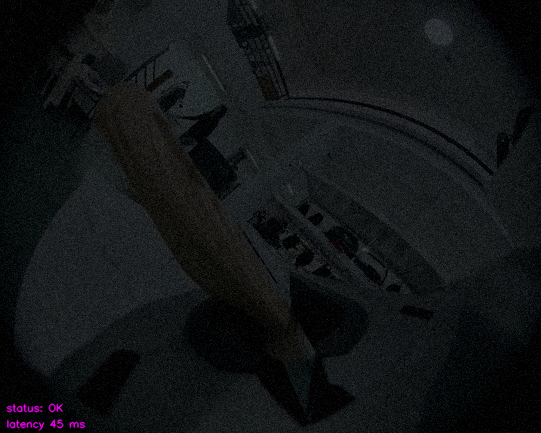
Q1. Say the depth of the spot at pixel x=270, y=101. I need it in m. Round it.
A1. 2.7

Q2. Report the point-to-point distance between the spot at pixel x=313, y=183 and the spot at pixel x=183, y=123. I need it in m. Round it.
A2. 4.0

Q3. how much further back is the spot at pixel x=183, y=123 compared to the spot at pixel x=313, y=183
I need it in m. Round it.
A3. 1.3

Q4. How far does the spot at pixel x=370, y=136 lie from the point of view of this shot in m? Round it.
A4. 1.1

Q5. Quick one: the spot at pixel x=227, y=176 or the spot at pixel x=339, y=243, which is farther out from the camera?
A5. spot at pixel x=227, y=176

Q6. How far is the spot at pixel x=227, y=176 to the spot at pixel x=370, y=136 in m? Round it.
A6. 1.6

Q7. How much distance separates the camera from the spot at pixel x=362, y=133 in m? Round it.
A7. 1.2

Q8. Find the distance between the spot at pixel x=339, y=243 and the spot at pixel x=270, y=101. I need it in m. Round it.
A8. 3.7

